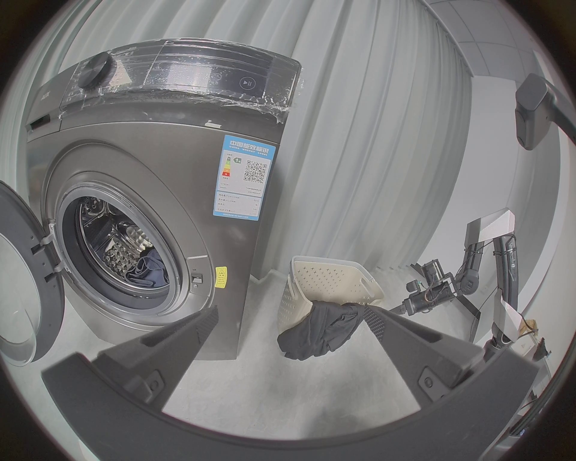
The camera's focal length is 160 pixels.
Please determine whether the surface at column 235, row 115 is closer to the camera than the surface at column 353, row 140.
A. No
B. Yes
B
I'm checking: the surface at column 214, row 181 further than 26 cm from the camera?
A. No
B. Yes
A
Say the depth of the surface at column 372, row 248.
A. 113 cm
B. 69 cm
A
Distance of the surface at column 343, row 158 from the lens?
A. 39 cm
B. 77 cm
B
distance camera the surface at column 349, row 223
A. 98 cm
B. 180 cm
A
